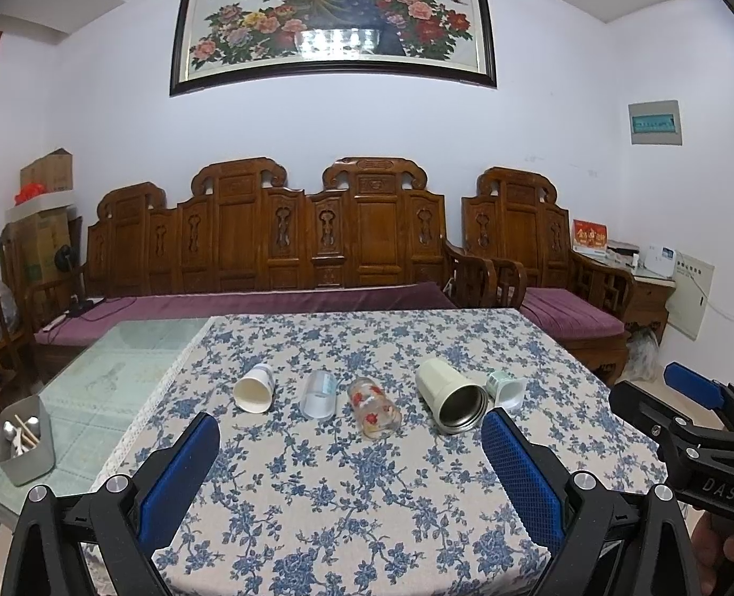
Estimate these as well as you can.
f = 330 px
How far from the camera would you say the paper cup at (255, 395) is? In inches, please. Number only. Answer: 20.5
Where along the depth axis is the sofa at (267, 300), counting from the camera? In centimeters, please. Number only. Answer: 140.4
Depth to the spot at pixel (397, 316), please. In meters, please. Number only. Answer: 0.958
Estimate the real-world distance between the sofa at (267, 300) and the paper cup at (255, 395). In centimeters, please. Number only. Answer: 92.9
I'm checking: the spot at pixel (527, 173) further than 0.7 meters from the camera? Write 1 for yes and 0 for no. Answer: 1
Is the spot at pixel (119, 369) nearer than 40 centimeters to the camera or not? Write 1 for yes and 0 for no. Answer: 0
